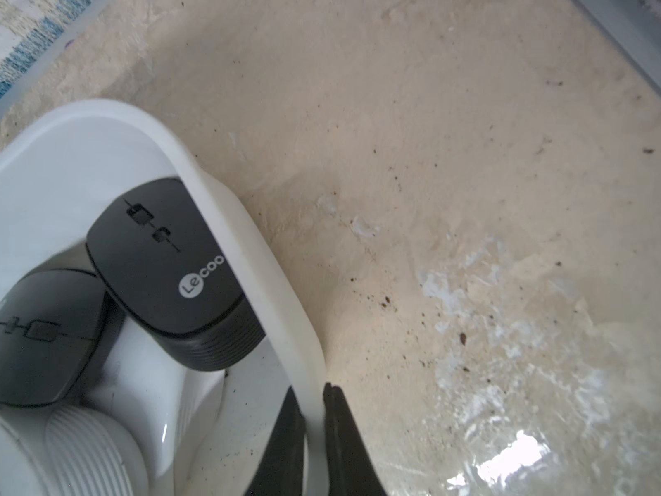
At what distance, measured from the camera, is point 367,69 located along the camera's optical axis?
154 mm

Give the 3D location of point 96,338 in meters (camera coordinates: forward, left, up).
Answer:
(0.125, 0.110, -0.040)

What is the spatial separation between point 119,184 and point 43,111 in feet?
0.401

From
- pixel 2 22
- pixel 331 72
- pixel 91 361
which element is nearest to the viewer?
pixel 91 361

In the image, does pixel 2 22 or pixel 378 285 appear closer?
pixel 378 285

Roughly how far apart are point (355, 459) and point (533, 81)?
172 millimetres

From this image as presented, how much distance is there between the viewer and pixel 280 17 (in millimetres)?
163

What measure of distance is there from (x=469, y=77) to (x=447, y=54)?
1.6 cm

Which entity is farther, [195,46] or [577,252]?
[195,46]

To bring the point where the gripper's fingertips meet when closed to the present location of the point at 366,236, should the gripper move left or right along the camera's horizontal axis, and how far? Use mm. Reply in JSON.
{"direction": "right", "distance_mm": 24}

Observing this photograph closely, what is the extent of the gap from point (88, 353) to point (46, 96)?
0.602 ft

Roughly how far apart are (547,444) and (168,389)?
18.1cm

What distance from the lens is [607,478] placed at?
0.130m

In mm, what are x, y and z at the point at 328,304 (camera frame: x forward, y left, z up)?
(150, 2, -28)

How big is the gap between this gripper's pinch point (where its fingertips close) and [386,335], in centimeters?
6.0

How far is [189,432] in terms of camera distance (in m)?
0.146

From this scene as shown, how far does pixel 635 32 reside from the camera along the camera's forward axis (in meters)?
0.140

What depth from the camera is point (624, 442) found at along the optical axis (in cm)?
13.0

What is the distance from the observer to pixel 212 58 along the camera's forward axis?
0.167 m

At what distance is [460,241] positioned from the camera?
143 mm

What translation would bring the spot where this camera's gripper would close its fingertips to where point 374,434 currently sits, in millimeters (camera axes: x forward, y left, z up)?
(48, -27, -38)

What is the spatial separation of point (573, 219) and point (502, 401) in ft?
0.282

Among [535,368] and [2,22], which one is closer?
[535,368]

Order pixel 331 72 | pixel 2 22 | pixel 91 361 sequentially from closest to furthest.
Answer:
pixel 91 361 → pixel 331 72 → pixel 2 22

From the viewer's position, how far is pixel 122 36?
0.587 ft

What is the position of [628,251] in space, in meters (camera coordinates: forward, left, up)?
(0.133, -0.133, -0.002)

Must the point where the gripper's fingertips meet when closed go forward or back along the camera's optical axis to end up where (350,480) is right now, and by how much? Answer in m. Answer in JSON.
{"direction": "back", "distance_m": 0.036}
